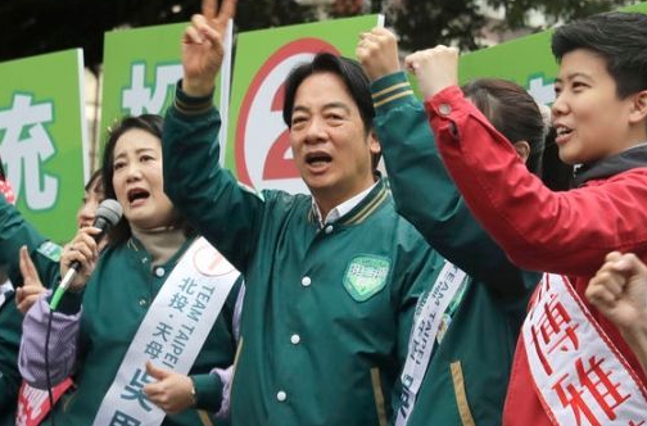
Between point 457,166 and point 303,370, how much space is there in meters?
1.36

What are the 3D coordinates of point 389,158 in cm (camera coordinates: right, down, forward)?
(16, -13, 373)

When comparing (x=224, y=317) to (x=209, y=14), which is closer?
(x=209, y=14)

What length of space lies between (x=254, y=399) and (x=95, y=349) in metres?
1.03

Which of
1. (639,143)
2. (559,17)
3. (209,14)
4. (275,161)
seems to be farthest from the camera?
(559,17)

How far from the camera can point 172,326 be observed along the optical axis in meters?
5.18

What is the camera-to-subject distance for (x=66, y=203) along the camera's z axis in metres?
7.24

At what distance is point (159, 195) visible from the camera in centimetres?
530

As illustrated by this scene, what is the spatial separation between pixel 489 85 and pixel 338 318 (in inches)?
30.7

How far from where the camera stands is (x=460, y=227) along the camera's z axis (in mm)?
3712

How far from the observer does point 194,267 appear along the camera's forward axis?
5.29 meters

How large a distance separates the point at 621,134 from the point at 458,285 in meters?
0.81

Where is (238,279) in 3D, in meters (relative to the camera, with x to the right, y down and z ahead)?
(-0.29, 0.23, 5.31)

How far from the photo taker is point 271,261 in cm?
456

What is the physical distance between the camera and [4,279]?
610 cm

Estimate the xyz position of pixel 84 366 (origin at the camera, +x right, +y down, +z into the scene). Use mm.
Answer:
(-818, 524, 5289)

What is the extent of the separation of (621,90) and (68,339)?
239 cm

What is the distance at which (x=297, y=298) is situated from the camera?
442 cm

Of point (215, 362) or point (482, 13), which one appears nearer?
point (215, 362)

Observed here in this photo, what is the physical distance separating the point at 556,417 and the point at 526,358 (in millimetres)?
178

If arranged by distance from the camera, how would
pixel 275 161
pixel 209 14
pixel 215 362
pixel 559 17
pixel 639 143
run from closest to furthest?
pixel 639 143
pixel 209 14
pixel 215 362
pixel 275 161
pixel 559 17

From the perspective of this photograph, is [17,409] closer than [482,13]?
Yes

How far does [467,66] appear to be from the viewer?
5.91 m
